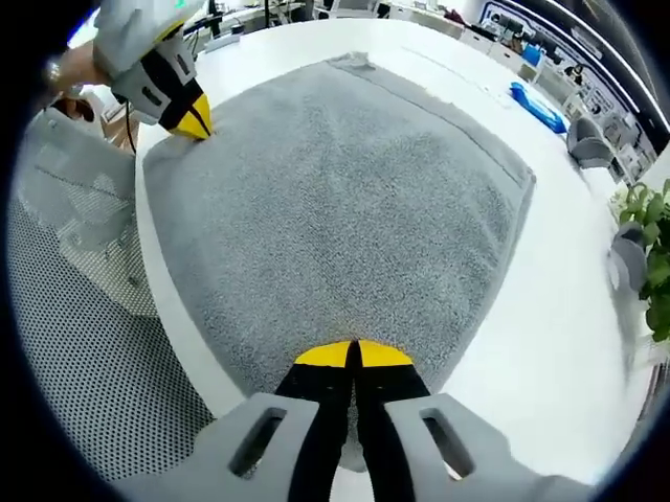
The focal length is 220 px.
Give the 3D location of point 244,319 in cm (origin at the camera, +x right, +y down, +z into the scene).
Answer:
(-6.4, 4.7, 12.1)

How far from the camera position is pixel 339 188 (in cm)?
16.3

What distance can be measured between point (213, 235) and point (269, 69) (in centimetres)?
29.6

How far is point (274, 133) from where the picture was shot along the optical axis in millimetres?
185

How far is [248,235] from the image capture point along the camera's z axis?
0.143 meters

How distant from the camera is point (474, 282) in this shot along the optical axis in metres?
0.140

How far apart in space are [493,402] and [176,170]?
1.129 ft

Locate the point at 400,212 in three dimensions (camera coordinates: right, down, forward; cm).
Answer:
(3.9, -2.3, 15.8)

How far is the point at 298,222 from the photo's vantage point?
15.0cm

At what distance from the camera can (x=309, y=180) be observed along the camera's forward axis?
6.46 inches

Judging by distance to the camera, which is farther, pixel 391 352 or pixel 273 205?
pixel 273 205

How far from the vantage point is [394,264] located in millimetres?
142

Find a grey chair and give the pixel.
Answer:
(586,152)

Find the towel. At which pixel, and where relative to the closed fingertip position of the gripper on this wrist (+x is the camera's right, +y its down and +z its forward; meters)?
(335, 199), offset (-0.020, -0.088, 0.031)

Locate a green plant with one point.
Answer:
(651, 272)

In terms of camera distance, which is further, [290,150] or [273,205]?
[290,150]

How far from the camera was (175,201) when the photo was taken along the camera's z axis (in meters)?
0.152

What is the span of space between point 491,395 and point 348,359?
121 mm

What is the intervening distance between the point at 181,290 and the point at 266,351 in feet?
0.255

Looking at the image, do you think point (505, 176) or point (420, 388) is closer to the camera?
point (420, 388)
